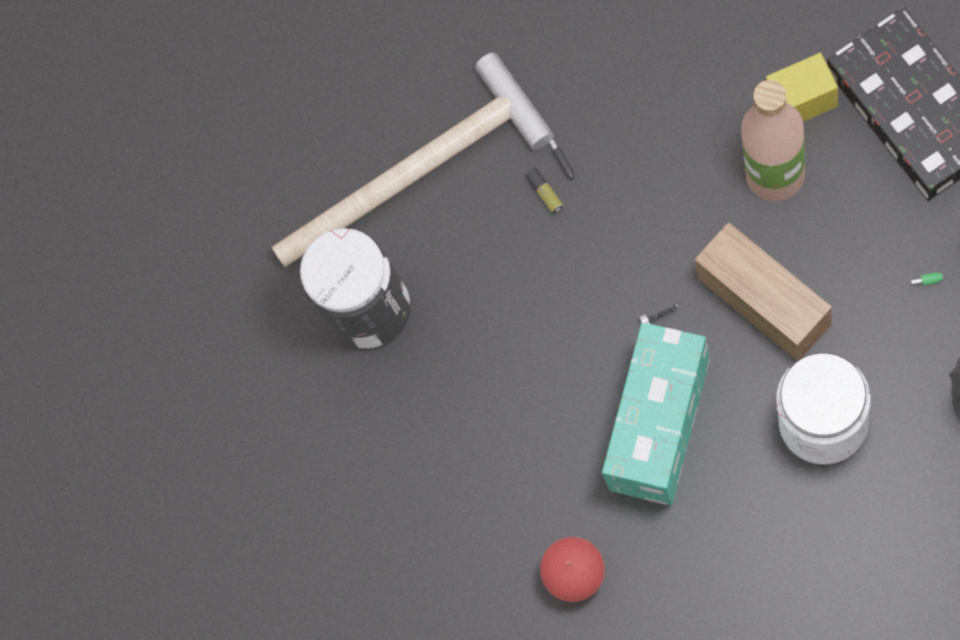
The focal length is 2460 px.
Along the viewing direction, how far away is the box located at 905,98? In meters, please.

2.48 meters

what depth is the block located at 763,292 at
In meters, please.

2.42 meters

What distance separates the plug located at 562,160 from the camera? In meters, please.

2.55 meters

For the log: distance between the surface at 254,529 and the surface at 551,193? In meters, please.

0.46 meters

